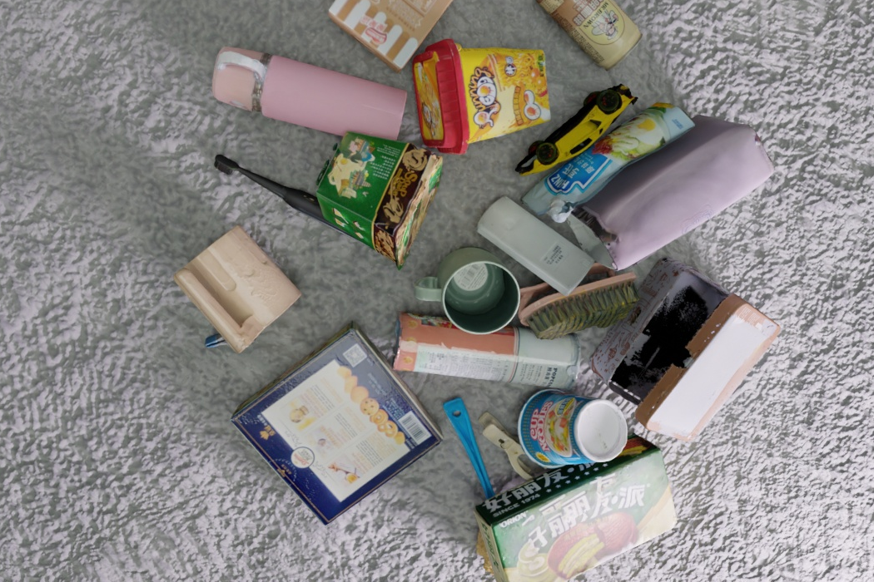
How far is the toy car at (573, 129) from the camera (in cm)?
85.7
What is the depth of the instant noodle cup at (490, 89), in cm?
82.1
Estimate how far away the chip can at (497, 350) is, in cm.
90.2
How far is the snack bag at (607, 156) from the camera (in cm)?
84.9
